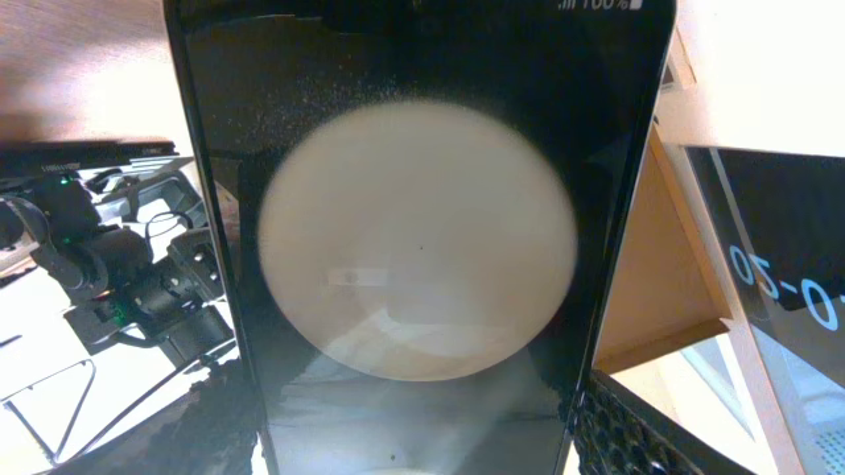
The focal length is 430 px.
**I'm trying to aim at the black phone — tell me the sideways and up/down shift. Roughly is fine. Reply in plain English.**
Approximately 2 centimetres right and 7 centimetres up.

